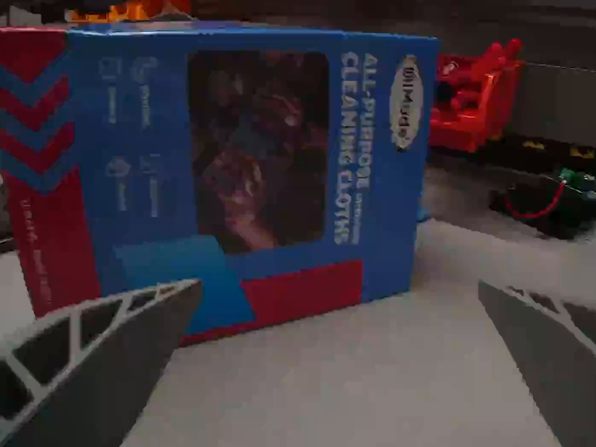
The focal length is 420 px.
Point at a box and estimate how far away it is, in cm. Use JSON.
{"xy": [217, 169], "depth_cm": 21.3}
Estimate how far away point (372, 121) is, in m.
0.247
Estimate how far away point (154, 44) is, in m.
0.180
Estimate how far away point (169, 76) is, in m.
0.188
